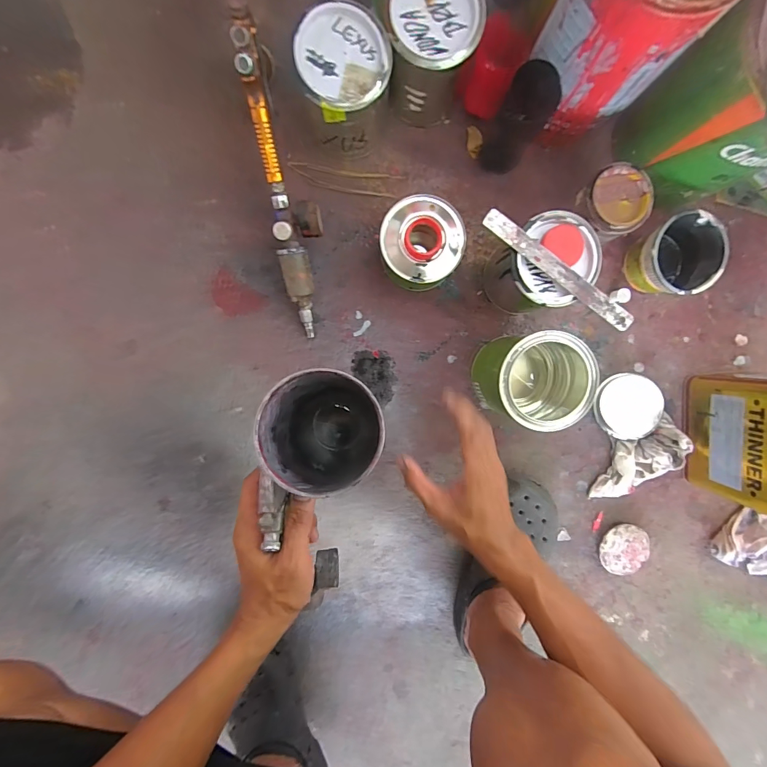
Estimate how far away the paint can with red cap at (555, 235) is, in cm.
47.5
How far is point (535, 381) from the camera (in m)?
0.426
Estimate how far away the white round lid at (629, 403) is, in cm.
55.3
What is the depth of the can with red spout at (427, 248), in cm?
48.4
